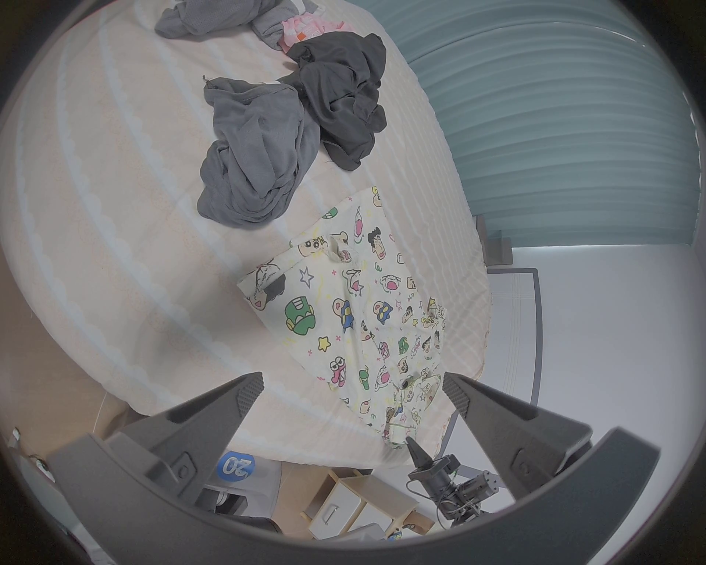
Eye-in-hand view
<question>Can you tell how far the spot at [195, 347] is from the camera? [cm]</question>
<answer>About 15.2 centimeters.</answer>
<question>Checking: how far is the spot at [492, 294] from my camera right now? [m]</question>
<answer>About 1.258 meters.</answer>
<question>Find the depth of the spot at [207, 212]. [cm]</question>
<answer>About 15.5 centimeters.</answer>
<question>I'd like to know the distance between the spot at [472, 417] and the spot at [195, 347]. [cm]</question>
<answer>About 22.8 centimeters.</answer>
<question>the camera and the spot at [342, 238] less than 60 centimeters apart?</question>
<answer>Yes.</answer>
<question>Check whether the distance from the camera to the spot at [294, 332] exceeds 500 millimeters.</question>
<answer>No.</answer>
